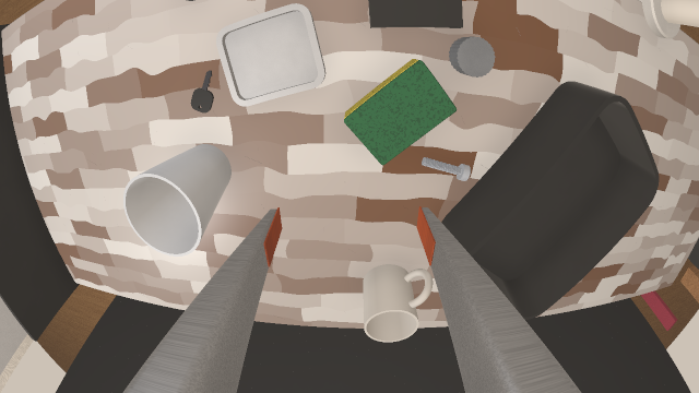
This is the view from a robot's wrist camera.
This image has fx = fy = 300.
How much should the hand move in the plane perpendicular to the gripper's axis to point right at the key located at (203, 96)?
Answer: Just 16.1cm to the left and 4.2cm up.
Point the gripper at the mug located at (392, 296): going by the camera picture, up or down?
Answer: It has to go down to point at the mug located at (392, 296).
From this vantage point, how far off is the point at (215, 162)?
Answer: Somewhere near 30.4cm.
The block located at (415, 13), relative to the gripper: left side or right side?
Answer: Should be right.
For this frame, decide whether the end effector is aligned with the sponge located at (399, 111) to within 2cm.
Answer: No
